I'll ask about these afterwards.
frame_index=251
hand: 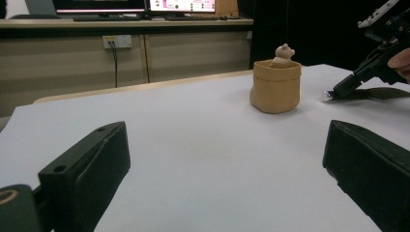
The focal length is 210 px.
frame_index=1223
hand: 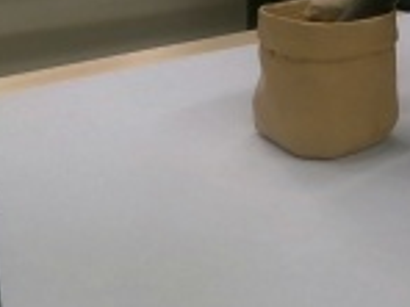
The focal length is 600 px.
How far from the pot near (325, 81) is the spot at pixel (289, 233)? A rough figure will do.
0.1 m.
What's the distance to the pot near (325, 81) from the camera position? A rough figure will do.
0.3 m.
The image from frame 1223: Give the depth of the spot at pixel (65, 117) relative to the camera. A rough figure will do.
0.4 m.
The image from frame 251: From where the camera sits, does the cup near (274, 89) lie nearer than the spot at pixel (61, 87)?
Yes.
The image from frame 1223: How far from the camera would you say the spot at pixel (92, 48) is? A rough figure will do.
1.6 m.
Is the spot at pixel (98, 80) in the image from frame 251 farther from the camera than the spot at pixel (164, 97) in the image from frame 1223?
Yes.
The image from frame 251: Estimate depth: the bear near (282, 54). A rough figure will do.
0.4 m.
